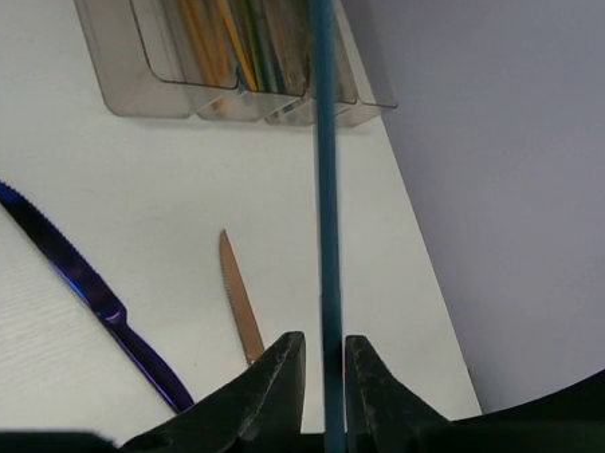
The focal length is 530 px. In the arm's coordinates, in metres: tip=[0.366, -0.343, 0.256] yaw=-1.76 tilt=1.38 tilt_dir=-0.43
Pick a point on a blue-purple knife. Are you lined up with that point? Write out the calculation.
Blue-purple knife: at (46, 236)
Spot straight below the gripper: (5, 412)
Gap right in the image ~ -0.003 m
Gap up in the image ~ 0.105 m
Image right, in the arm's axes = (cos(yaw), sin(yaw)) = (cos(-1.76), sin(-1.76)) = (-0.188, -0.982)
Image up, in the arm's axes = (-sin(yaw), cos(yaw)) = (0.982, -0.188)
Move = gap right * image right + gap up * image up = -0.003 * (-0.188, -0.982) + 0.105 * (0.982, -0.188) = (0.104, -0.017) m
Goal = tip + move = (0.366, -0.343) + (0.104, -0.017) = (0.470, -0.360) m
Distance to move = sqrt(0.104**2 + (-0.017)**2) = 0.105 m
Lined up (within 0.02 m)? 0.105 >= 0.02, so no
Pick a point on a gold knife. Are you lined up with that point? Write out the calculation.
Gold knife: at (239, 303)
Spot straight below the gripper: (5, 412)
Gap right in the image ~ 0.148 m
Gap up in the image ~ 0.104 m
Image right, in the arm's axes = (cos(yaw), sin(yaw)) = (cos(-1.76), sin(-1.76)) = (-0.188, -0.982)
Image up, in the arm's axes = (-sin(yaw), cos(yaw)) = (0.982, -0.188)
Move = gap right * image right + gap up * image up = 0.148 * (-0.188, -0.982) + 0.104 * (0.982, -0.188) = (0.074, -0.165) m
Goal = tip + move = (0.366, -0.343) + (0.074, -0.165) = (0.440, -0.508) m
Distance to move = sqrt(0.074**2 + (-0.165)**2) = 0.181 m
Lined up (within 0.02 m)? 0.181 >= 0.02, so no
